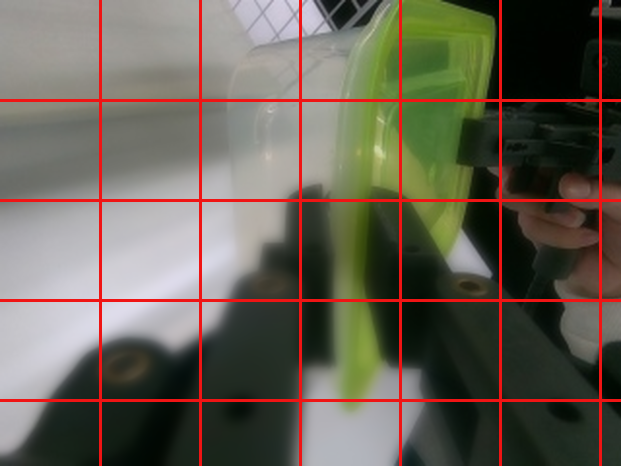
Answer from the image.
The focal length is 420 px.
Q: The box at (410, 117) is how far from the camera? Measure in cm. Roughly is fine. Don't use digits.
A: nineteen centimetres
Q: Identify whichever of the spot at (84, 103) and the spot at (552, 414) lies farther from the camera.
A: the spot at (84, 103)
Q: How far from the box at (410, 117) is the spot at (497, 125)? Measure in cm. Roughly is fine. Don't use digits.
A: five centimetres
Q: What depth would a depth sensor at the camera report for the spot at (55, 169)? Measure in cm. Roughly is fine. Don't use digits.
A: twenty-three centimetres
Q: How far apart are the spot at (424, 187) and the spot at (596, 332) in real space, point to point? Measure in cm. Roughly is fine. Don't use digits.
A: twenty-one centimetres
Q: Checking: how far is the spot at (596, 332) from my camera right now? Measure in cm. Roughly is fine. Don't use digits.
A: thirty-one centimetres
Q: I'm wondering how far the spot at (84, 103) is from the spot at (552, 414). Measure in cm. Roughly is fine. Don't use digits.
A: twenty-seven centimetres
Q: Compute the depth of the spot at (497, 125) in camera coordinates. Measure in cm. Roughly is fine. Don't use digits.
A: twenty-one centimetres
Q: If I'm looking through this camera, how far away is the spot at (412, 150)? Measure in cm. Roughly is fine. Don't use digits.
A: twenty centimetres
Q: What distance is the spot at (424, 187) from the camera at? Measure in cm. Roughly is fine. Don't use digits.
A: twenty-one centimetres
